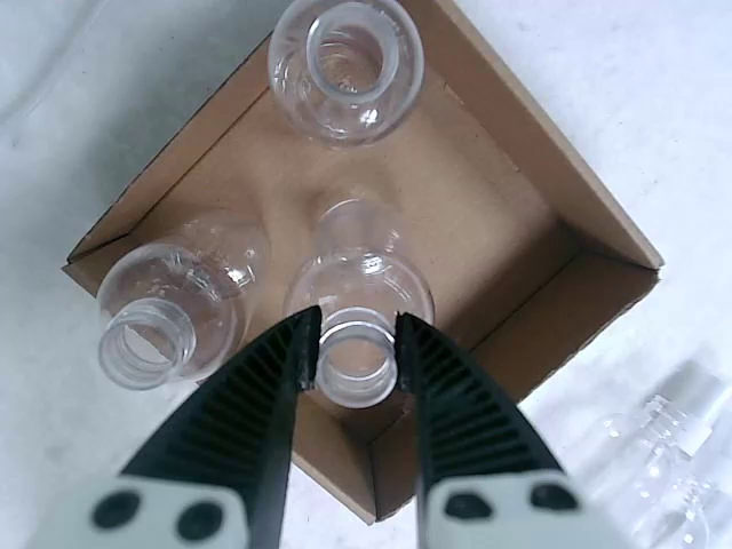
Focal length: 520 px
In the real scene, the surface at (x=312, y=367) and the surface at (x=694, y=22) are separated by 24 centimetres, point to point.
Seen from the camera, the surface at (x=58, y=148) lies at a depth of 22 centimetres.
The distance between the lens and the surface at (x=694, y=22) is 23 centimetres.
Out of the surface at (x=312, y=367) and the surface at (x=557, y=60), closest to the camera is the surface at (x=312, y=367).
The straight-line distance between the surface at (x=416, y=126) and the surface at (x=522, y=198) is 6 centimetres.
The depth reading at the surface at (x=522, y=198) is 24 centimetres.
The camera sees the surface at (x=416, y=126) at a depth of 23 centimetres.
